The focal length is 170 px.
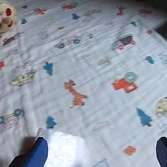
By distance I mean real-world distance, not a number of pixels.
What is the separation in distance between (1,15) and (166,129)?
0.376 metres

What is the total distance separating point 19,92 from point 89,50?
5.62 inches

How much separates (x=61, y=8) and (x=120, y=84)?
10.91 inches

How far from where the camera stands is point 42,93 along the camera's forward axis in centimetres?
25.4

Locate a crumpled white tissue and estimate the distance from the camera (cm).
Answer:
(64, 161), 15.8 cm

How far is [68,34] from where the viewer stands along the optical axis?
338 mm

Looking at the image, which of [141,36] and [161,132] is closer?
[161,132]

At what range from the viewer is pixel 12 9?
33.8cm

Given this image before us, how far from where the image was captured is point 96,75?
0.881 ft

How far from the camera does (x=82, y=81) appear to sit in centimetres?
26.3

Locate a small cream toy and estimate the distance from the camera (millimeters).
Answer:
(1, 17), 316 millimeters

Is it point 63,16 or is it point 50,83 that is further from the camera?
point 63,16

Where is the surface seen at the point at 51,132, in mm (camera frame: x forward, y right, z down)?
(173, -35, 51)

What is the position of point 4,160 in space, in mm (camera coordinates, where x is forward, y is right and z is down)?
(193, -110, 101)

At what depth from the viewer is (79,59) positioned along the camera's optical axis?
0.959 ft

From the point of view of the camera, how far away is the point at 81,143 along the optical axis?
6.95 inches

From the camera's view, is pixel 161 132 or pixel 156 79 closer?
pixel 161 132

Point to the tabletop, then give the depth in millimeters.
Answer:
[101, 62], 285 millimeters

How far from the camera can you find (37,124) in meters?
0.224

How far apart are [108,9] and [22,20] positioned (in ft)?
0.720
